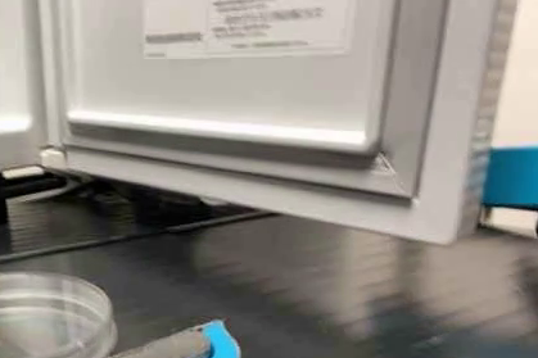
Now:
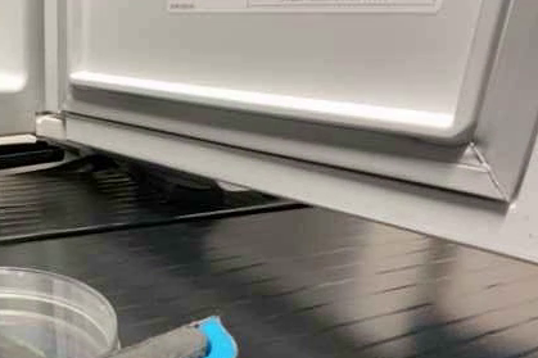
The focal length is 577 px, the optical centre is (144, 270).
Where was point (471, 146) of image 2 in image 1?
[380, 156]
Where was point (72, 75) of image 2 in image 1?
[69, 114]
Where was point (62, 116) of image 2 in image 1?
[63, 149]
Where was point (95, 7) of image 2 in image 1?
[85, 57]
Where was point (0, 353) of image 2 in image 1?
[23, 336]
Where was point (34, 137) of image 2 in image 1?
[40, 169]
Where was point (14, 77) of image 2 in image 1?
[20, 119]
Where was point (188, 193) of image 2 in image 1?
[175, 208]
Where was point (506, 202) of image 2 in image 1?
[410, 198]
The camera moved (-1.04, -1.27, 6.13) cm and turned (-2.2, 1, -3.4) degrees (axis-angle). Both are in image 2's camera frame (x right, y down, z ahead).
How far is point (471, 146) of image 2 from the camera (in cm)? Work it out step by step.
Match in image 1: (380, 156)
Lens distortion: small
Corrected for the turn = (380, 156) rotated by (2.2, -1, 3.4) degrees = (377, 148)
Shift in x = 377 - 471 = -94 px
Pixels from centre = 377 - 144 = 233 px
Depth = (focal length * move right - pixels from centre * move ahead) / shift = (577 * (-1.04) - 233 * 6.13) / (-94) = (-600.08 - 1428.29) / (-94) = -2028.37 / (-94) = 21.6 cm
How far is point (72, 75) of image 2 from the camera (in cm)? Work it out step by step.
Match in image 1: (69, 114)
Lens distortion: small
Corrected for the turn = (69, 114) rotated by (2.2, -1, 3.4) degrees = (68, 85)
Shift in y = 85 - 75 = 10 px
Pixels from centre = 85 - 270 = -185 px
Depth = (focal length * move down - pixels from centre * move ahead) / shift = (577 * (-1.27) - (-185) * 6.13) / 10 = (-732.79 - (-1134.05)) / 10 = 401.26 / 10 = 40.1 cm
